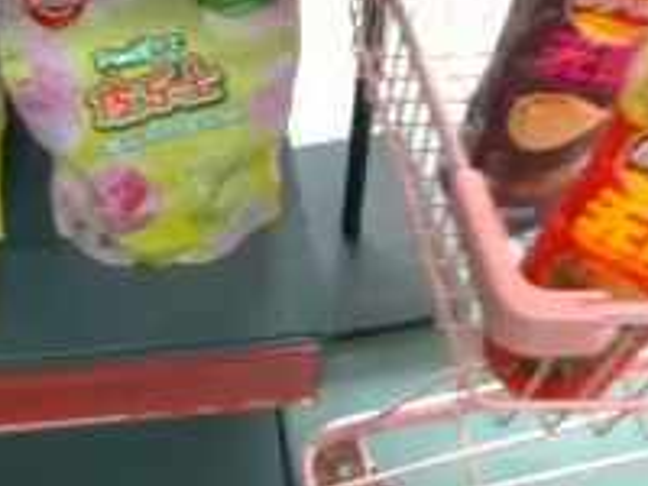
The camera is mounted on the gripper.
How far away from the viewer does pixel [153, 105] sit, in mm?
I'd estimate 603 mm.

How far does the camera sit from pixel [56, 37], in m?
That's 0.577 m.

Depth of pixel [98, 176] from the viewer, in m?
Estimated at 0.625 m.

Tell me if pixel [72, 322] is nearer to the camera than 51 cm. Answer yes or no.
No.

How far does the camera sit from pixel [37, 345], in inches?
The depth is 25.3 in.

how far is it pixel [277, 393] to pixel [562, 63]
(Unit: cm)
I get 28.4 cm.

